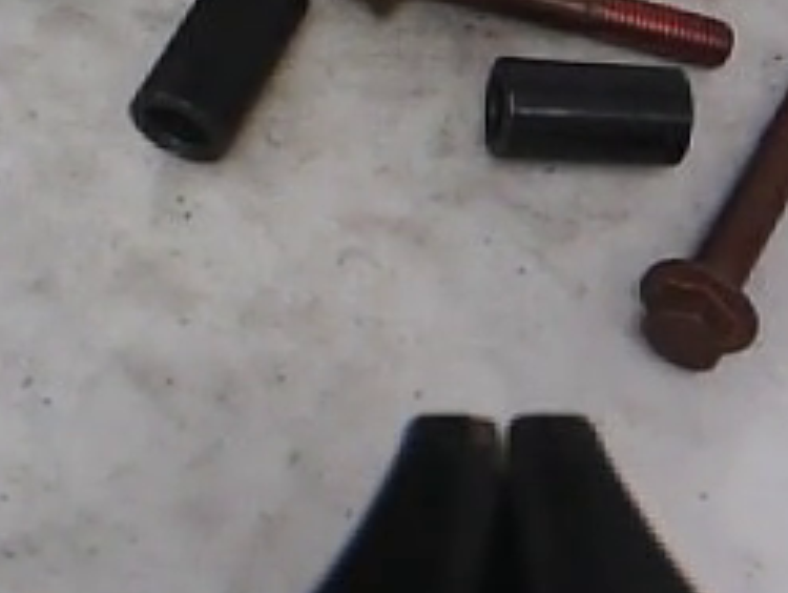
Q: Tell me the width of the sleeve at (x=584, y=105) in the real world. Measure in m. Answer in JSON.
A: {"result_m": 0.017}
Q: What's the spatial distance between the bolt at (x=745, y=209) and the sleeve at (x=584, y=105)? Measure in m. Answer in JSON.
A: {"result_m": 0.033}
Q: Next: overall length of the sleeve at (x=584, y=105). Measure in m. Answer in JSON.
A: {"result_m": 0.036}
